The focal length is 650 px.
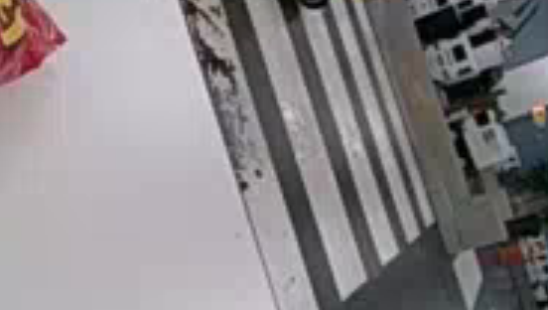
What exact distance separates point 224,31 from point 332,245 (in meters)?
1.164

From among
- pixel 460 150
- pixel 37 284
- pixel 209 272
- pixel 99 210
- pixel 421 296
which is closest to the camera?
pixel 37 284

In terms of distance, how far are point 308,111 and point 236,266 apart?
3.047 metres

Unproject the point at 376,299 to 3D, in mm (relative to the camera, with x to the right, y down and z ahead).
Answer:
(565, 816, 3644)

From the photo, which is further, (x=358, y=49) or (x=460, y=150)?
(x=460, y=150)

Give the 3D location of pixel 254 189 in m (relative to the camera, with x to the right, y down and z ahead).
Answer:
(-0.084, 0.140, 2.571)

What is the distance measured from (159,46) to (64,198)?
211 millimetres

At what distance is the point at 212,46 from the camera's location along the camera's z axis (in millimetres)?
2660

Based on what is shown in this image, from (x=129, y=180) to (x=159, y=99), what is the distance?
0.097 m

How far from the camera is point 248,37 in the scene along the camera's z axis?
3.078 meters

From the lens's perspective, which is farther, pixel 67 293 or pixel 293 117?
pixel 293 117

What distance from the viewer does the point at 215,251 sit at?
0.509 meters

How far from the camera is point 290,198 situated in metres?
2.888

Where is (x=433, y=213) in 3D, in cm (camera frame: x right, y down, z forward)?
(147.8, 56.2, 625.2)

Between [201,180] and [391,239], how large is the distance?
157.02 inches

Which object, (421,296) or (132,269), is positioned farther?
(421,296)

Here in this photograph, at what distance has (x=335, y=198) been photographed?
3510 mm

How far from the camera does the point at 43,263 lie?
1.084ft

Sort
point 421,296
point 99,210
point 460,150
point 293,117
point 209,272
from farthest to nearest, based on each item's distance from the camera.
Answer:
point 460,150 > point 421,296 > point 293,117 > point 209,272 > point 99,210

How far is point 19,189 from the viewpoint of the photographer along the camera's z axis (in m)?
0.335

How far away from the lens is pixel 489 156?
8806 mm

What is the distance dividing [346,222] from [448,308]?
2.364 meters

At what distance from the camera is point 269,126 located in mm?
2943
